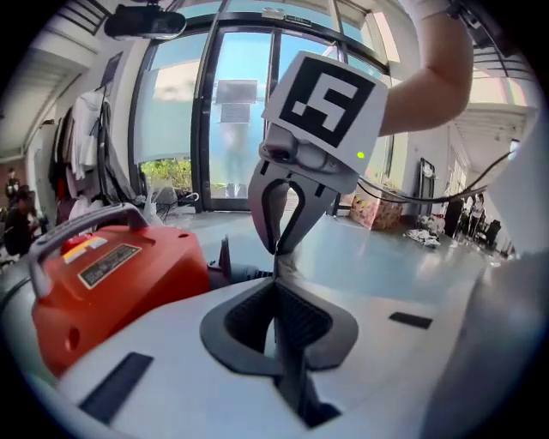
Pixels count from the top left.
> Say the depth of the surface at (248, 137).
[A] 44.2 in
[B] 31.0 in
[A] 44.2 in
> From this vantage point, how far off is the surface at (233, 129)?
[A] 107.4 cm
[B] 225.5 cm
[A] 107.4 cm
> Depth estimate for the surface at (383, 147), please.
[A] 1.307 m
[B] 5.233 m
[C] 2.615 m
[A] 1.307 m
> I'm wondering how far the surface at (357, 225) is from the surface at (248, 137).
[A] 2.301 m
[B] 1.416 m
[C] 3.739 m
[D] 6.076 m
[B] 1.416 m
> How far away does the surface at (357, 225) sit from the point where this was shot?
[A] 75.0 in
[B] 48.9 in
[B] 48.9 in
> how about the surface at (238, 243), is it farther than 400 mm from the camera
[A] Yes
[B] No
[A] Yes
